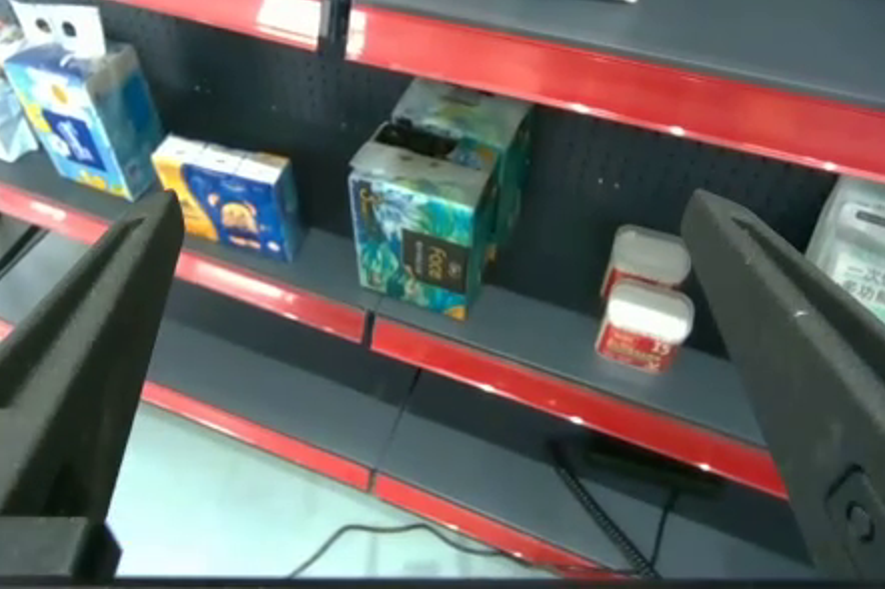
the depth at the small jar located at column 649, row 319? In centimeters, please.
65.7 cm
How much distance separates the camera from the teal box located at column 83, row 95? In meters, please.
0.731 m
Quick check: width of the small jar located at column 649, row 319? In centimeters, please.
7.7 cm
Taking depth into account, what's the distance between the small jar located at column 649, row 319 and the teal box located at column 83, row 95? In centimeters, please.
64.8 cm
